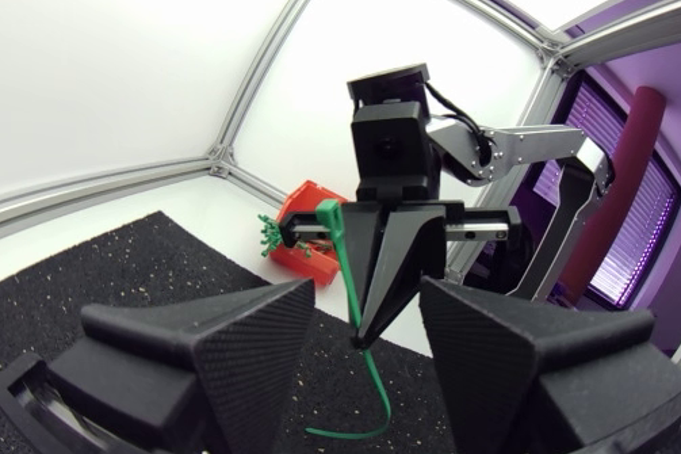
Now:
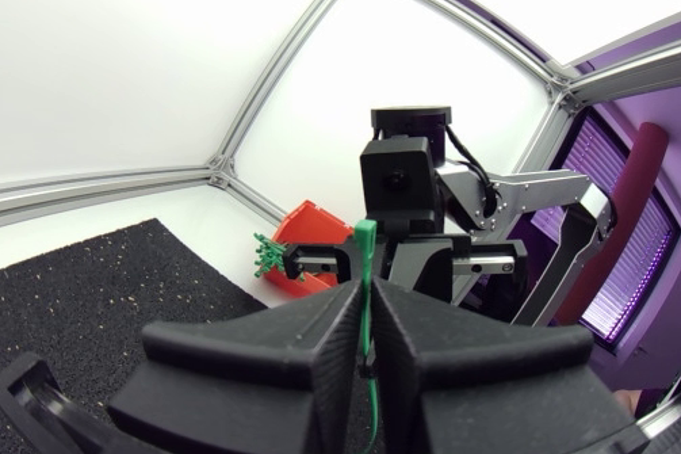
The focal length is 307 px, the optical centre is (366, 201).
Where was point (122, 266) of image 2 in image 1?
[131, 259]
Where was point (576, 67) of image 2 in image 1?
[565, 31]
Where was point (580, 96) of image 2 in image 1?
[572, 60]
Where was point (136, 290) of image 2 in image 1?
[146, 281]
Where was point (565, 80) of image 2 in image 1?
[555, 45]
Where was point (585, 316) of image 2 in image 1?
[594, 282]
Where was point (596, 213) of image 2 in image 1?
[593, 167]
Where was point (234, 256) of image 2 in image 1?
[241, 241]
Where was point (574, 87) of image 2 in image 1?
[565, 51]
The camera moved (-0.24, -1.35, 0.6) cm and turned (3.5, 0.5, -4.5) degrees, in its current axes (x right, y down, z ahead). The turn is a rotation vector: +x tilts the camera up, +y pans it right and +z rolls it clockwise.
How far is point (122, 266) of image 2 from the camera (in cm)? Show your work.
Same point in image 1: (131, 259)
Lens distortion: too large to triangulate
Depth by eye ≈ 29.4 cm
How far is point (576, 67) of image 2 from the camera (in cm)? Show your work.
Same point in image 1: (565, 31)
Lens distortion: too large to triangulate
Depth by eye ≈ 62.9 cm
